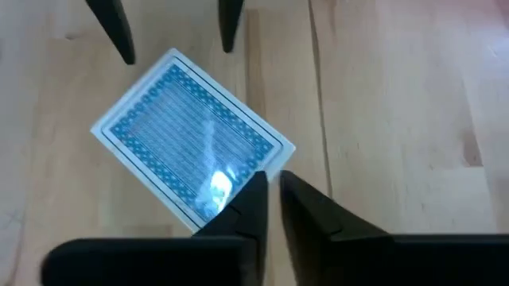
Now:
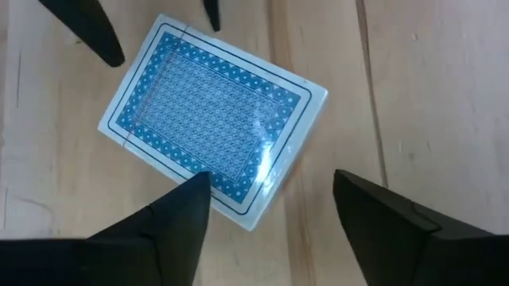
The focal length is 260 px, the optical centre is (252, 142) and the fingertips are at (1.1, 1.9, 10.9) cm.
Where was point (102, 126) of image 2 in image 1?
[95, 129]
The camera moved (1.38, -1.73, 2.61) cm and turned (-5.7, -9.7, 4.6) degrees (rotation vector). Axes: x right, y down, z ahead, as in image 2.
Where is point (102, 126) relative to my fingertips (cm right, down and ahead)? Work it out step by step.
In image 1: (95, 129)
Lens distortion: small
With the camera's turn undone = (95, 129) rotated by (5.7, 9.7, -4.6) degrees = (148, 115)
Shift in x = 148 − 102 = 46 px
Pixels from centre = 148 − 252 = -104 px
Depth = (focal length × move right − pixels from centre × move ahead) ÷ shift = (260 × 1.38 − (-104) × 2.61) ÷ 46 = (358.8 − (-271.44)) ÷ 46 = 630.24 ÷ 46 = 13.7 cm
Right of the camera = (x − centre x) × depth ÷ focal length = (102 − 252) × 13.7 ÷ 260 = -7.9 cm
Down from the camera = (y − centre y) × depth ÷ focal length = (126 − 142) × 13.7 ÷ 260 = -0.8 cm
From the fingertips = (right, down, depth) − fingertips = (-7.9, -0.8, 13.7) − (1.1, 1.9, 10.9) = (-9.0, -2.7, 2.8) cm
Would the fingertips close on that exact spot? no
